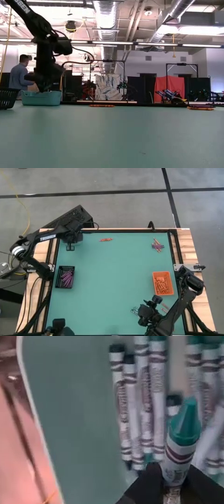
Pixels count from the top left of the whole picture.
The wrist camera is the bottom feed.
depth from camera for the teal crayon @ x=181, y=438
Close to 7.4 cm.
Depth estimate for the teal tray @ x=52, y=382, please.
Its depth is about 13.3 cm.
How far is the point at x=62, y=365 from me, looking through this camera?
13.4 cm from the camera.
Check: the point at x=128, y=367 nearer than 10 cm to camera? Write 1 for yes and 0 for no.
0
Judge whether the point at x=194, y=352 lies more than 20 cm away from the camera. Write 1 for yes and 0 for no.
0
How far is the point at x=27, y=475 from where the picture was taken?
Maybe 173.0 cm.
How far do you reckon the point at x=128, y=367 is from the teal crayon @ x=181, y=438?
roughly 7.8 cm
